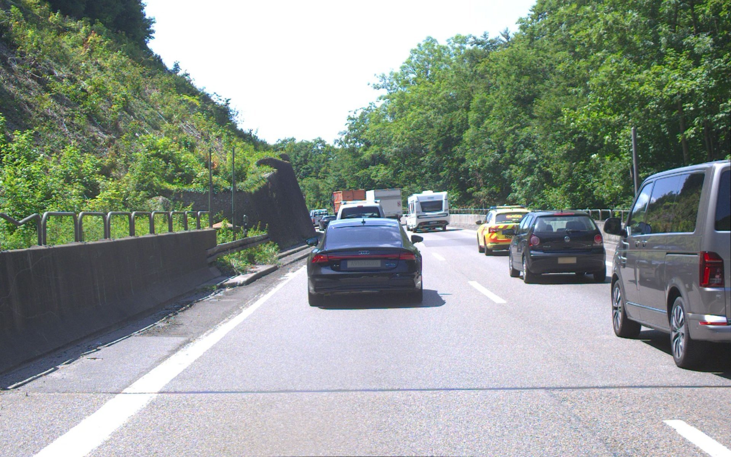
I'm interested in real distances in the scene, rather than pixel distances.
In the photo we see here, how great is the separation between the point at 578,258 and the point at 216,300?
22.9ft

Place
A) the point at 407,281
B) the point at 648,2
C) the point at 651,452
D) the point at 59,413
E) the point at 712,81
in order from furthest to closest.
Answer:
the point at 648,2 → the point at 712,81 → the point at 407,281 → the point at 59,413 → the point at 651,452

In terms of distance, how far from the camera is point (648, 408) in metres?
10.1

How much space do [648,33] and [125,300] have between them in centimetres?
3685

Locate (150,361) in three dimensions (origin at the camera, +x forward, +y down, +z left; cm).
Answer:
(1385, 145, 226)

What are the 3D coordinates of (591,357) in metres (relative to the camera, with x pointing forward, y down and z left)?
(13.51, 1.38, -2.37)

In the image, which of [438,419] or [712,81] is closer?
[438,419]

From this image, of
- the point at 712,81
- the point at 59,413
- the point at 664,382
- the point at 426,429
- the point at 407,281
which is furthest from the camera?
the point at 712,81

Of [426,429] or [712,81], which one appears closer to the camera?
[426,429]

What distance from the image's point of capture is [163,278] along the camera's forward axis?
21.7 metres

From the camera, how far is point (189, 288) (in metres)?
23.6

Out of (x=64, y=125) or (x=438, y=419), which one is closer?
(x=438, y=419)

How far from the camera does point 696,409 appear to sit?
10039mm

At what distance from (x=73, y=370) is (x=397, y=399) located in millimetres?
3861

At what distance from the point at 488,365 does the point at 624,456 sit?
4938 mm

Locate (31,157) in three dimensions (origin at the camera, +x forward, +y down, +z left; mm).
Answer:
(36945, -1883, 9386)

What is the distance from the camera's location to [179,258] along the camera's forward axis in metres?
23.7

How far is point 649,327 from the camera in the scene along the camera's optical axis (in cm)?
1421

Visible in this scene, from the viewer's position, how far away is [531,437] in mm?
8952

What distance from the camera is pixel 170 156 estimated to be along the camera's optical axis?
159ft

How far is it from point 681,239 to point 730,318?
191cm

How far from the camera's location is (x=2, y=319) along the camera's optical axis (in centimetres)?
1259

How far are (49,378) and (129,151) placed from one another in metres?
36.3
